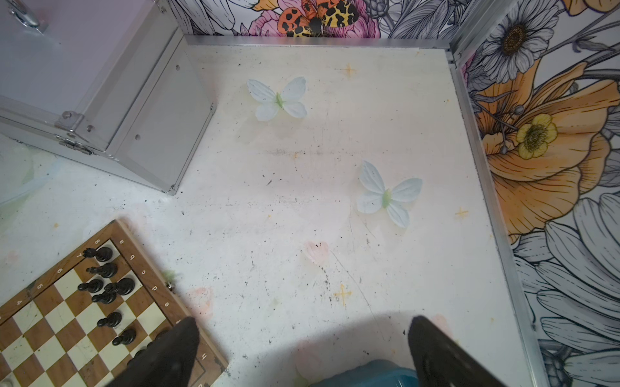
Question: Would the horizontal pixel coordinate of the centre be smaller than that of the pawn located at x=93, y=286?
Answer: No.

Question: Is the pawn in the direction the gripper goes when it moves right in the camera image?
Answer: No.

